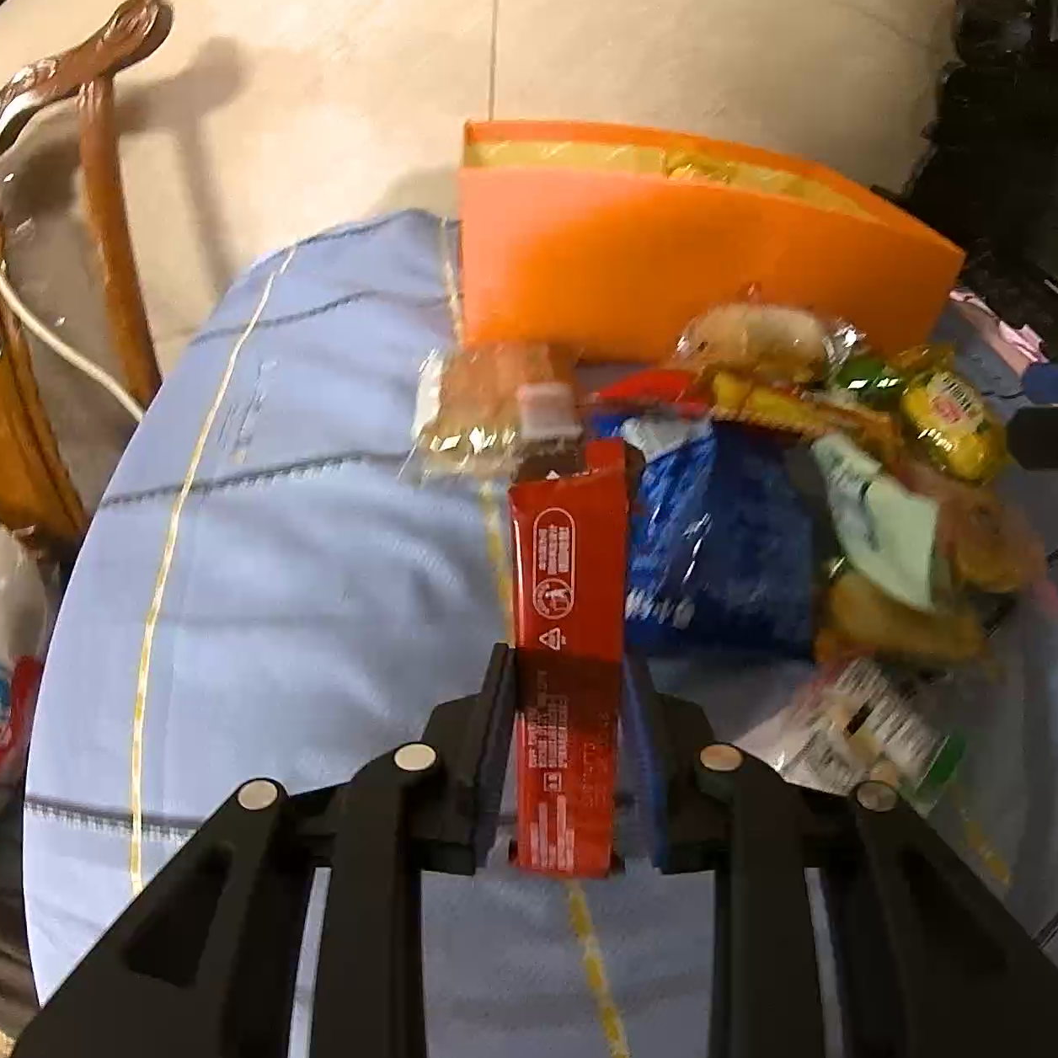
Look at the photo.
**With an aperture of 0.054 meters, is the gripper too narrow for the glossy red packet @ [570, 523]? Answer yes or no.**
No.

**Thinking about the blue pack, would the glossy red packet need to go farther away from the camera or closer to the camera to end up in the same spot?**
Farther.

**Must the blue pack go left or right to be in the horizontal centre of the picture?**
Left.

